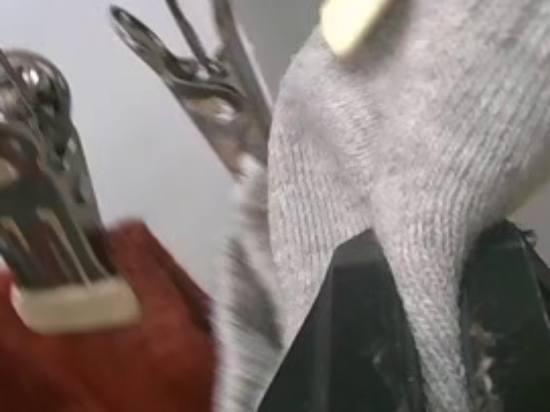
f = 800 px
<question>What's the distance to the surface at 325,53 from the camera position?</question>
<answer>4.4 inches.</answer>
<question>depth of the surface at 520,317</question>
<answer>2.8 inches.</answer>
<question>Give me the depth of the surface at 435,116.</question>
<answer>3.4 inches.</answer>
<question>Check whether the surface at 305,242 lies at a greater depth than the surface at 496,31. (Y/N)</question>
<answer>Y.</answer>
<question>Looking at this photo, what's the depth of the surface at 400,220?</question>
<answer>3.3 inches.</answer>
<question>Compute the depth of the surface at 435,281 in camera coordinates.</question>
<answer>3.1 inches.</answer>
